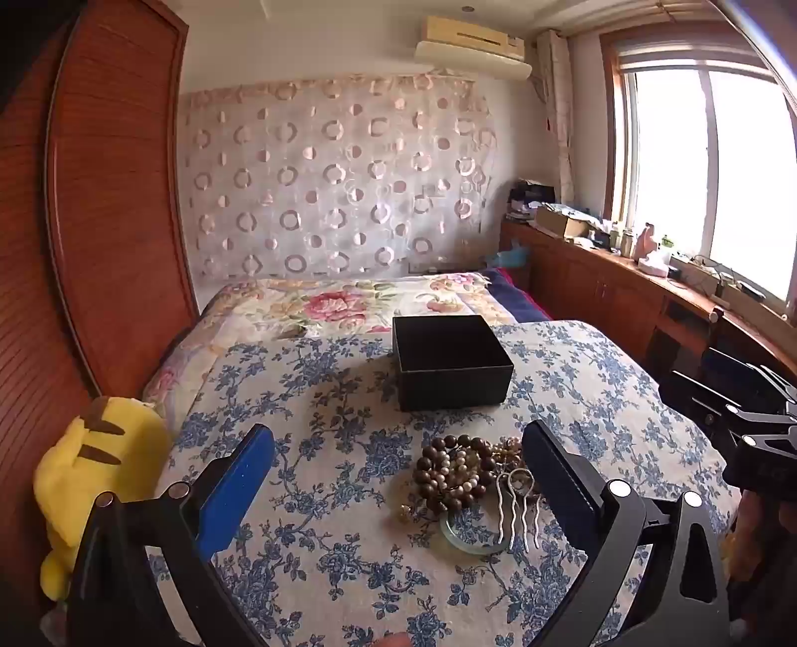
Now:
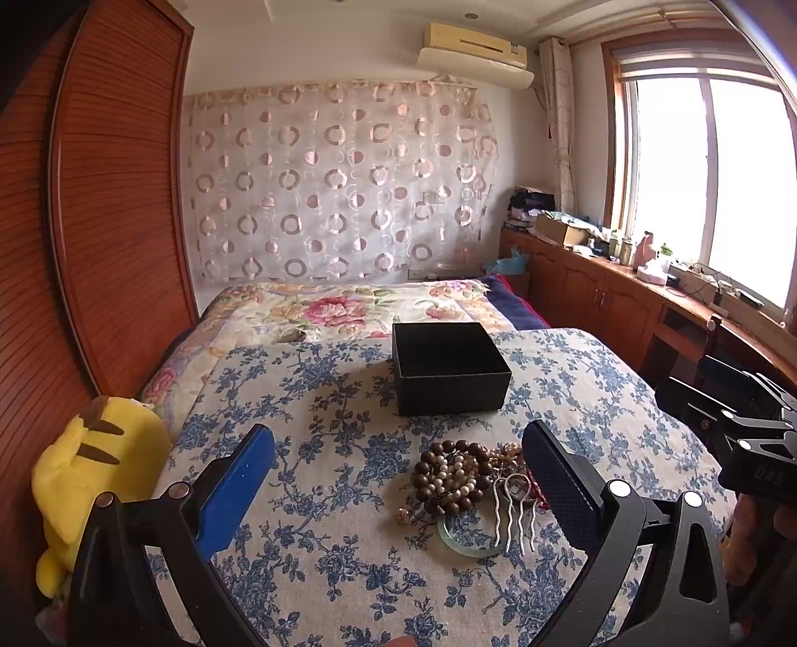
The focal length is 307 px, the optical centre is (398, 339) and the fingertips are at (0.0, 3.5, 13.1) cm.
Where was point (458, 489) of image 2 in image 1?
[460, 486]
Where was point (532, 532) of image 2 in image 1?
[536, 528]
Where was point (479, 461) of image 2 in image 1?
[482, 456]
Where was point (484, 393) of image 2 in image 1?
[486, 386]
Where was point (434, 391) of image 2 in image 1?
[436, 384]
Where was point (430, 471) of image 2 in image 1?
[432, 466]
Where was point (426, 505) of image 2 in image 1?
[428, 502]
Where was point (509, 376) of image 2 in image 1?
[511, 368]
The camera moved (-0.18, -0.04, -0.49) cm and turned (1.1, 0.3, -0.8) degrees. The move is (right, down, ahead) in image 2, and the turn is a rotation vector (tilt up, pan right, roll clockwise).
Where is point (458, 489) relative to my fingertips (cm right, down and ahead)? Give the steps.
Match in image 1: (460, 486)
Lens distortion: too large to triangulate
Estimated depth ≈ 23.5 cm
Right of the camera ≈ 5.1 cm
Down from the camera ≈ 12.8 cm
From the fingertips = (right, down, depth) − fingertips = (5.1, 12.8, 23.5) − (0.0, 3.5, 13.1) = (5.1, 9.3, 10.4) cm
Between the fingers? no
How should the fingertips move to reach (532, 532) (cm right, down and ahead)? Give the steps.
Match in image 1: (536, 528)
Lens distortion: too large to triangulate
Estimated depth ≈ 21.1 cm
Right of the camera ≈ 11.8 cm
Down from the camera ≈ 17.0 cm
From the fingertips = (right, down, depth) − fingertips = (11.8, 17.0, 21.1) − (0.0, 3.5, 13.1) = (11.8, 13.5, 8.0) cm
Between the fingers? no
